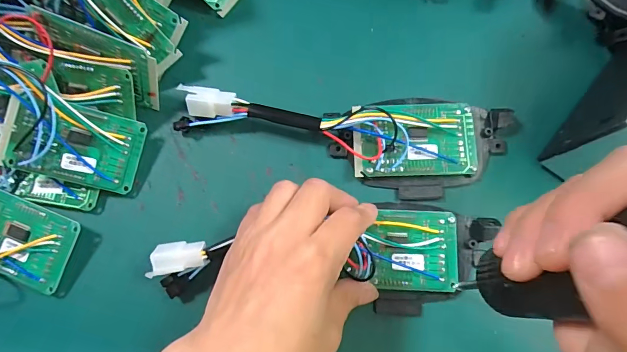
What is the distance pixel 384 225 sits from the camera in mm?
240

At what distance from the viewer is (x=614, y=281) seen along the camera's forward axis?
0.308 feet

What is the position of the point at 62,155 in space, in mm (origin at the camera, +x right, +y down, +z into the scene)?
(-159, -13, 239)

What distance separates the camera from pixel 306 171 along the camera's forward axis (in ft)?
0.848

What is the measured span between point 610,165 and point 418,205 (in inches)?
5.33

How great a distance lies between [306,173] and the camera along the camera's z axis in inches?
10.18

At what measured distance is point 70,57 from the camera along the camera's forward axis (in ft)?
0.780

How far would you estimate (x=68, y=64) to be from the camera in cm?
24.0

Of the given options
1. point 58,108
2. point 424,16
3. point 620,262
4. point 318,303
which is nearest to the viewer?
point 620,262

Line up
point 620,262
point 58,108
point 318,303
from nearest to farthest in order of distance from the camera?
point 620,262 → point 318,303 → point 58,108

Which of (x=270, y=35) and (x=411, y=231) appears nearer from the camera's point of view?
(x=411, y=231)

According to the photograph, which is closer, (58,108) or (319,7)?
(58,108)

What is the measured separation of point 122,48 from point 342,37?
153mm

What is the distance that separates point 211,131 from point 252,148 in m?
0.031

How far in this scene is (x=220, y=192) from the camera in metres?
0.254

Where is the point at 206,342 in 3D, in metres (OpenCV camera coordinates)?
(-0.049, 0.077, 0.174)

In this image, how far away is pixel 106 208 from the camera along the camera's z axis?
254mm

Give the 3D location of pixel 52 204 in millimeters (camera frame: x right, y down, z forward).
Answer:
(-170, 19, 245)

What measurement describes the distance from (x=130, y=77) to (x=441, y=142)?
0.681ft

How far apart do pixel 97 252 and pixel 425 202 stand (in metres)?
0.219

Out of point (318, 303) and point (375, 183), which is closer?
point (318, 303)

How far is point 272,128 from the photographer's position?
0.262 meters

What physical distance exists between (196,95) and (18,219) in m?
0.138
